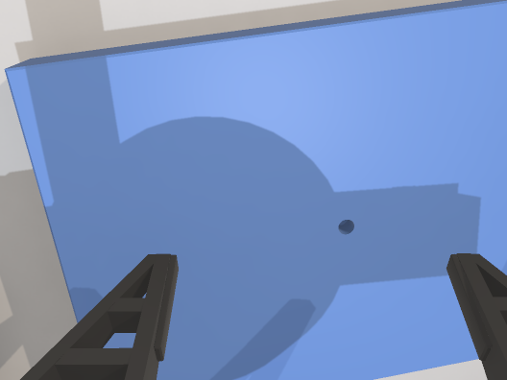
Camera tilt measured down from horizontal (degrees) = 68
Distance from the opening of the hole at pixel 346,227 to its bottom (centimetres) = 0.5
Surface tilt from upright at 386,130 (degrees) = 90
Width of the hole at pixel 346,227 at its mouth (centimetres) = 0.4
